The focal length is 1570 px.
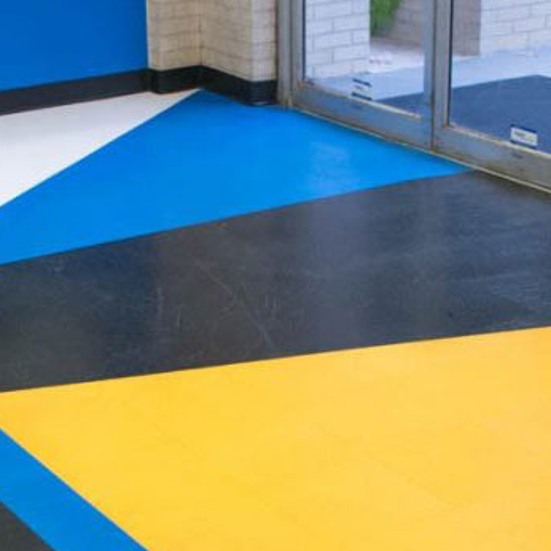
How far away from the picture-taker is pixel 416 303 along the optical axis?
5.25 metres

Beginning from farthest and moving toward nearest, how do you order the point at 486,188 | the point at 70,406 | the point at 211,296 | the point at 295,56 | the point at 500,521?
the point at 295,56, the point at 486,188, the point at 211,296, the point at 70,406, the point at 500,521

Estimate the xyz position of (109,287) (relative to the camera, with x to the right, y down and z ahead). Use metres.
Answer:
(-0.57, 0.04, 5.42)

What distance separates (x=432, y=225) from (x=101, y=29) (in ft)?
8.29

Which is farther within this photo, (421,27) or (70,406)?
(421,27)

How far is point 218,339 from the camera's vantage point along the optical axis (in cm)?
498

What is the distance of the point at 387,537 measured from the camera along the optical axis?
372 centimetres

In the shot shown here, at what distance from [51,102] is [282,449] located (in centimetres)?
399

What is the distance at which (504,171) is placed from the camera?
6605 millimetres

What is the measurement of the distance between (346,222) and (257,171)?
80cm

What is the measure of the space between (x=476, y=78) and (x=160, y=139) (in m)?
1.49

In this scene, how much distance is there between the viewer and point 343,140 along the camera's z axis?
7.20 metres

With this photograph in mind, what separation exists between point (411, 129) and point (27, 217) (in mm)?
1852

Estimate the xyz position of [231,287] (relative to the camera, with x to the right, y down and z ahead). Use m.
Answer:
(-0.15, 0.04, 5.41)

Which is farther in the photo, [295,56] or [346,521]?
[295,56]

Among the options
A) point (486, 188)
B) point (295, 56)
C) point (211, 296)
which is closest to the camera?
point (211, 296)

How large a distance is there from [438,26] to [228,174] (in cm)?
109

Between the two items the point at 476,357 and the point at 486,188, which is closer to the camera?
the point at 476,357

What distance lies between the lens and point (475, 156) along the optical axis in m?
6.75

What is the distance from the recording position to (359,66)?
289 inches

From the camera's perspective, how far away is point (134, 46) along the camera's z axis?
314 inches

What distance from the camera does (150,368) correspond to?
15.6 feet

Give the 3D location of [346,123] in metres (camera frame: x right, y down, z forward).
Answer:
(0.33, -0.71, 7.46)
